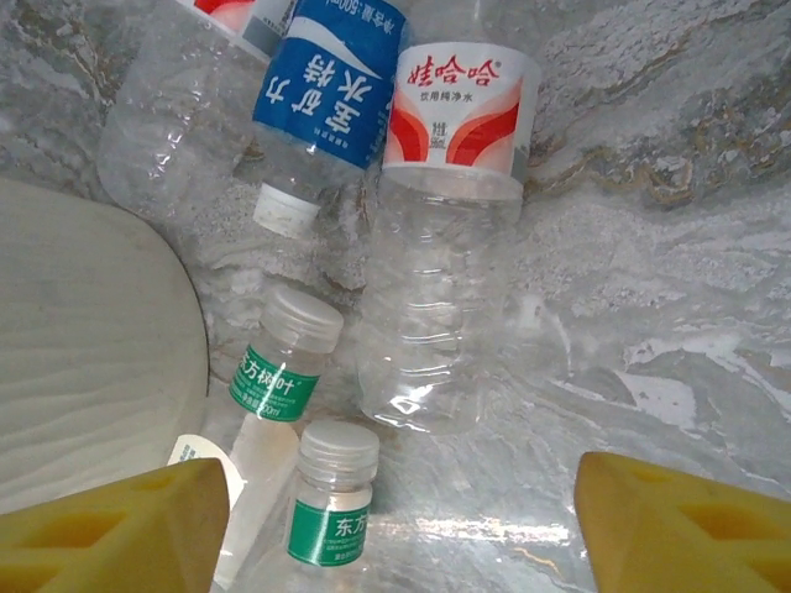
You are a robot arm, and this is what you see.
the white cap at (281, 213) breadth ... 1.9 cm
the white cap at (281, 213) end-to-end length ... 2.8 cm
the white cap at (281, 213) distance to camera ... 23.7 cm
